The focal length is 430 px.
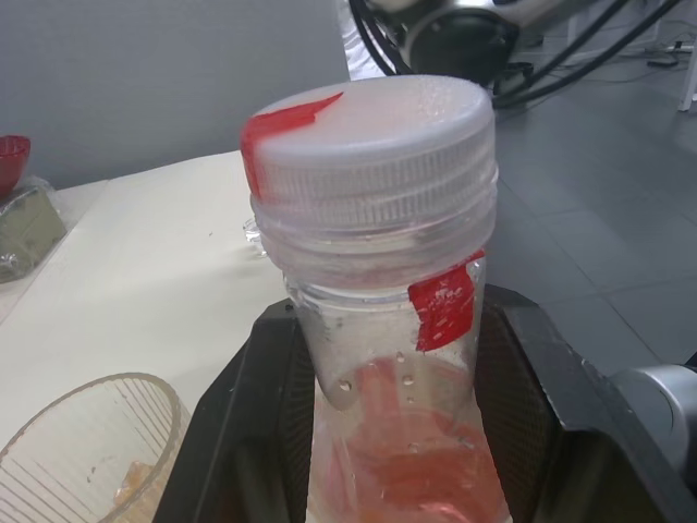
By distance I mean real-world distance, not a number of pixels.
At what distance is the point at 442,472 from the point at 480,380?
0.91 inches

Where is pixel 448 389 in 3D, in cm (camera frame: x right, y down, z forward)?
(1.7, 2.2, 7.4)

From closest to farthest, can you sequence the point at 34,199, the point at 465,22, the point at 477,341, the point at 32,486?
the point at 477,341, the point at 32,486, the point at 465,22, the point at 34,199

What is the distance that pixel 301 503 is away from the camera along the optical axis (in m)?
0.07

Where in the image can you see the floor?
[610, 208]

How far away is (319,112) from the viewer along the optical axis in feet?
0.21

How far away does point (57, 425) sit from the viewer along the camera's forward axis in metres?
0.17

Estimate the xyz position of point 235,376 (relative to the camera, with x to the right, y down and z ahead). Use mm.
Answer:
(-17, 17, 65)

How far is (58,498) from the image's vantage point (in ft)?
0.52

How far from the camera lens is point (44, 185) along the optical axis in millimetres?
490

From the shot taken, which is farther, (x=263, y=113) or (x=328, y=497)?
(x=328, y=497)

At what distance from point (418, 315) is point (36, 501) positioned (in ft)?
0.56

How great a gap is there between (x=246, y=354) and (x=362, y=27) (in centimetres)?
26.9

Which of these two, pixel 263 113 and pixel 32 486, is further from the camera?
pixel 32 486

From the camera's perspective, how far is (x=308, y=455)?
76 millimetres

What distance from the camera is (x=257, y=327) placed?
0.243 feet

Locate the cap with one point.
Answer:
(370, 133)

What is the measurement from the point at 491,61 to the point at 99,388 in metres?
0.27

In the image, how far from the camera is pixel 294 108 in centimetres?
6.9
